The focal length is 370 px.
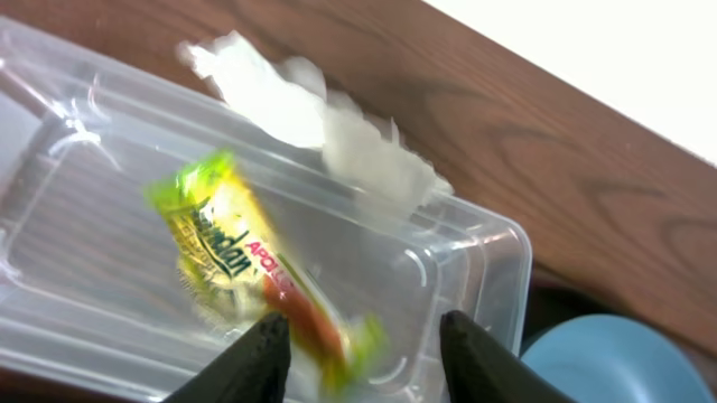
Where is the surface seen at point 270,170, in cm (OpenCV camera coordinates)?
(-6.9, -2.4, 27.5)

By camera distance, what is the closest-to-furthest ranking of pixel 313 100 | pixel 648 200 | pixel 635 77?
pixel 313 100
pixel 635 77
pixel 648 200

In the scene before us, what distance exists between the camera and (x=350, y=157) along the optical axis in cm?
29.0

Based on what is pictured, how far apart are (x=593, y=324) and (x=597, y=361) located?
57mm

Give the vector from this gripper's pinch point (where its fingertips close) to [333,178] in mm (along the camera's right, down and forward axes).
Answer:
(-21, -52, 189)

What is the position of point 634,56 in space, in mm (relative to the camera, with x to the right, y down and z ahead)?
(239, -127, 314)

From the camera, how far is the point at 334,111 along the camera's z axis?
29.2cm

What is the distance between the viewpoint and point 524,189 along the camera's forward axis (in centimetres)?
33.3

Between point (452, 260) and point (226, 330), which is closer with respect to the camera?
point (226, 330)

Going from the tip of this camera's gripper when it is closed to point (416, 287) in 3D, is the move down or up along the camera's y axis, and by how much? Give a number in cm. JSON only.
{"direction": "down", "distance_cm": 3.3}

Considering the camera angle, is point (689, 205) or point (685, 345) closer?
point (685, 345)

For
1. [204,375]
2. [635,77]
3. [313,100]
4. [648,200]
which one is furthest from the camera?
[648,200]

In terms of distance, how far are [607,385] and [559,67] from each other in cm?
29.2

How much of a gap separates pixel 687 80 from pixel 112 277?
481 mm

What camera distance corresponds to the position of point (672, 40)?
0.953 ft

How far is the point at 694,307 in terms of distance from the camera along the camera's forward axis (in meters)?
0.348

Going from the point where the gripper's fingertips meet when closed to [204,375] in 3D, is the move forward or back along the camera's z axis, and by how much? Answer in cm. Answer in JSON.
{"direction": "back", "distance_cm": 3.4}

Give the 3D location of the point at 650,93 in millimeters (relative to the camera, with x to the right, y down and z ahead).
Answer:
(273, -103, 340)

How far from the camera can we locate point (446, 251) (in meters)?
0.294

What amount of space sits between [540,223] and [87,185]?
361mm

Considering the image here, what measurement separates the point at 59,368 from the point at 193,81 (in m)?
0.212

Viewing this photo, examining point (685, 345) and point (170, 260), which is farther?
point (685, 345)

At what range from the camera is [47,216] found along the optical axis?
237 millimetres

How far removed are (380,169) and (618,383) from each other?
0.269 metres

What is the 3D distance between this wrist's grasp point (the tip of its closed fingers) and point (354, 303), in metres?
0.180

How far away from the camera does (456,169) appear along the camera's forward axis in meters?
0.321

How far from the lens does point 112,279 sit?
237 mm
